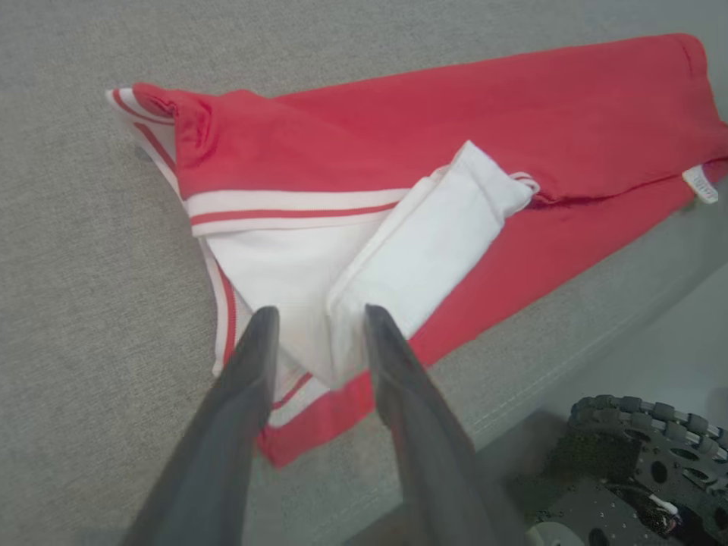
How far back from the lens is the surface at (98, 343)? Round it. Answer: Roughly 14 centimetres
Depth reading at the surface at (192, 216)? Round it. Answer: Roughly 15 centimetres
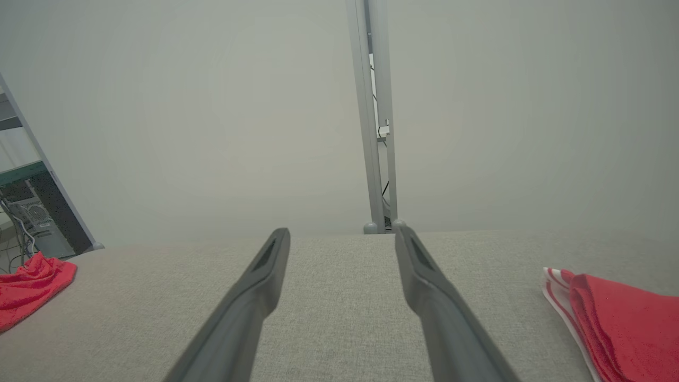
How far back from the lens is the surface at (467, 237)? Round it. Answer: Roughly 37 centimetres
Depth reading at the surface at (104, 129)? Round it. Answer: Roughly 71 centimetres
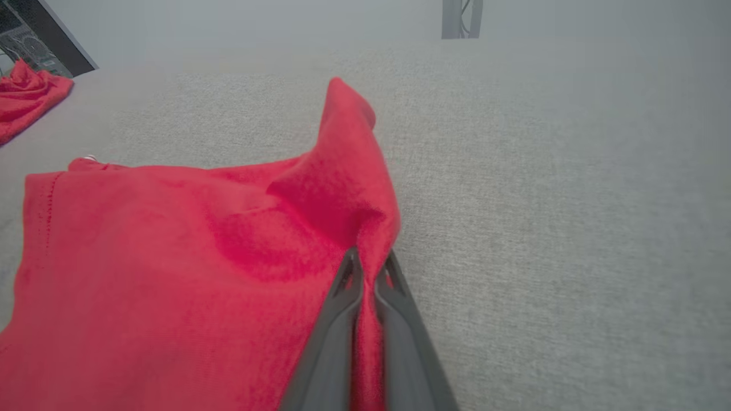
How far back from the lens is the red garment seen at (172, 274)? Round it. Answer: Roughly 12 centimetres
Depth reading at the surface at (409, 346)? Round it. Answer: Roughly 6 centimetres
